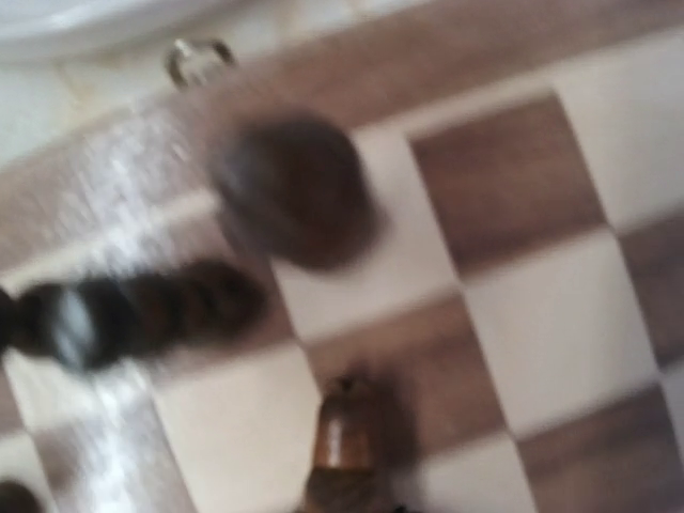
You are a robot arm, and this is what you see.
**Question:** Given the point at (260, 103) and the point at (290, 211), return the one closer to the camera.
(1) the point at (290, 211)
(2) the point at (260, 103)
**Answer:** (1)

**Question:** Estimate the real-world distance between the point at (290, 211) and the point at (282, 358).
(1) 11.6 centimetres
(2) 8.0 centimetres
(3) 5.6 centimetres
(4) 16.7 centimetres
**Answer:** (3)

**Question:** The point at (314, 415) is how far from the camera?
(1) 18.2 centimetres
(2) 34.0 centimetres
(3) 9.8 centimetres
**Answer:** (3)

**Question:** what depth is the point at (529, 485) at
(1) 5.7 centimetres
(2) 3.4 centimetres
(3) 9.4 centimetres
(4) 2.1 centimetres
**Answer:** (3)

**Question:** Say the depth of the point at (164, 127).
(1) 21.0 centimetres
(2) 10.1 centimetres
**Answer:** (2)

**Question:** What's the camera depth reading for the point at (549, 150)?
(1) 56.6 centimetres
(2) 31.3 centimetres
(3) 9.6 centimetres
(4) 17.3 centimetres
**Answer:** (3)

